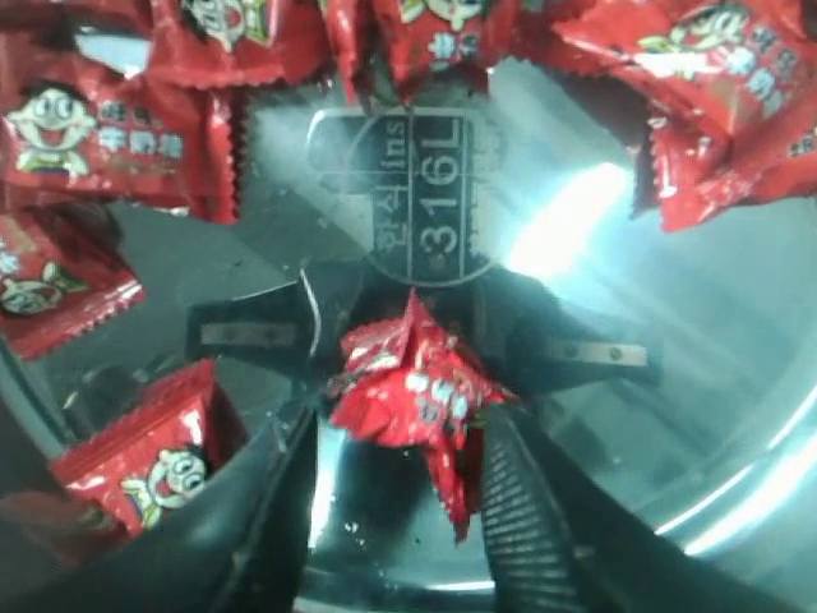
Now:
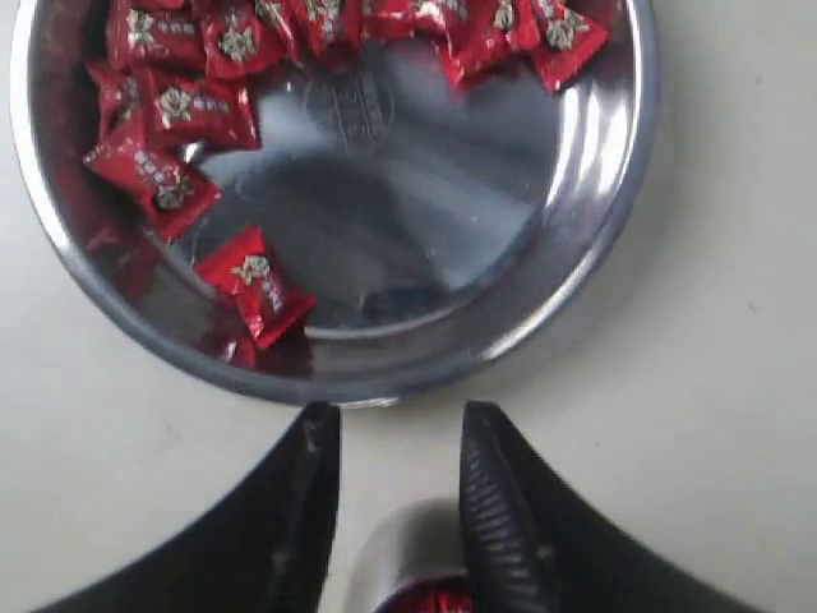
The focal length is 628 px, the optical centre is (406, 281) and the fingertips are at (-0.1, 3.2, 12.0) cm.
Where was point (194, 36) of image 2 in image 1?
out of view
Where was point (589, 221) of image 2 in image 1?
out of view
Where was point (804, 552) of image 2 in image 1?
out of view
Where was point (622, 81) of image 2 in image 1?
out of view
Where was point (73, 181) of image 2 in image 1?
out of view
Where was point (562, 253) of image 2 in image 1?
out of view
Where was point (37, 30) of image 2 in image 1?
out of view
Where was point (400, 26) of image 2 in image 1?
[591, 63]
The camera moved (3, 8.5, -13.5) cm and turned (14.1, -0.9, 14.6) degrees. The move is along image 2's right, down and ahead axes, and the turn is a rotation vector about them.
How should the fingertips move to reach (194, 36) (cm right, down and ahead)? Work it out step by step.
Same point in image 1: out of view, so can't triangulate
Depth by eye ≈ 25.4 cm
Right of the camera = (x − centre x) × depth / focal length = (194 − 406) × 25.4 / 628 = -8.6 cm
Down from the camera = (y − centre y) × depth / focal length = (36 − 281) × 25.4 / 628 = -9.9 cm
Offset = (right, down, depth) − fingertips = (-8.6, -9.9, 25.4) − (-0.1, 3.2, 12.0) = (-8.5, -13.1, 13.4) cm
Between the fingers? no
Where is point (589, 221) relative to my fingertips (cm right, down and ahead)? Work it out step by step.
Same point in image 1: out of view, so can't triangulate
Depth by eye ≈ 23.2 cm
Right of the camera = (x − centre x) × depth / focal length = (589 − 406) × 23.2 / 628 = 6.8 cm
Down from the camera = (y − centre y) × depth / focal length = (221 − 281) × 23.2 / 628 = -2.2 cm
Offset = (right, down, depth) − fingertips = (6.8, -2.2, 23.2) − (-0.1, 3.2, 12.0) = (6.9, -5.4, 11.2) cm
Between the fingers? no
